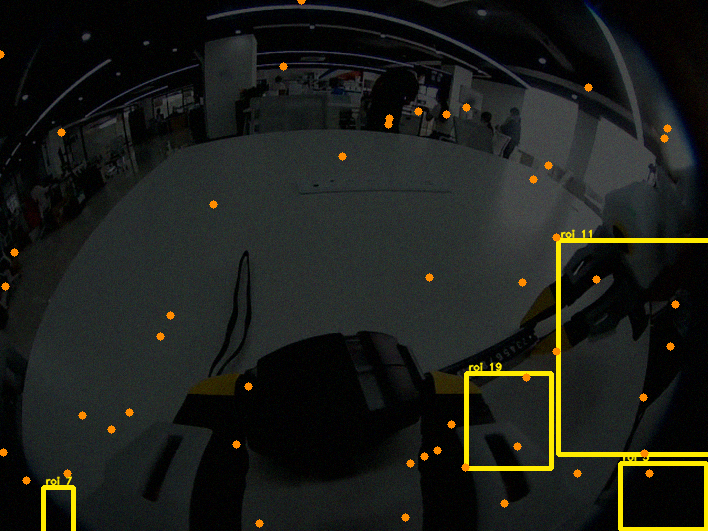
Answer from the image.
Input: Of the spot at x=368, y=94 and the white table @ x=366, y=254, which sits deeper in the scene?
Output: spot at x=368, y=94
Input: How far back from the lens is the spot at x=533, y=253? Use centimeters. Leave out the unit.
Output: 29.4
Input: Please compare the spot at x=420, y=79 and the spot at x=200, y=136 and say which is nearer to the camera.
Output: spot at x=420, y=79
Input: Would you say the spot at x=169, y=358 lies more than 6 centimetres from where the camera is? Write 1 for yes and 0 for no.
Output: 1
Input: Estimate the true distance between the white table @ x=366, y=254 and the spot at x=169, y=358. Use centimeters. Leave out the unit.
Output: 21.7
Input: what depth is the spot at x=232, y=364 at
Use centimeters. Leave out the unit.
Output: 14.9
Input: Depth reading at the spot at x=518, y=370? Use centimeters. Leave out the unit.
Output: 15.3
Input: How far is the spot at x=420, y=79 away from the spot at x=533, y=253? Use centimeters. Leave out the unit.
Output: 379.0
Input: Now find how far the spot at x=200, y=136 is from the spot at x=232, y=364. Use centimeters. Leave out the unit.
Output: 575.0
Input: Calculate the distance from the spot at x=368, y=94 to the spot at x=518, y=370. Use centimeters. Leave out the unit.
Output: 320.4
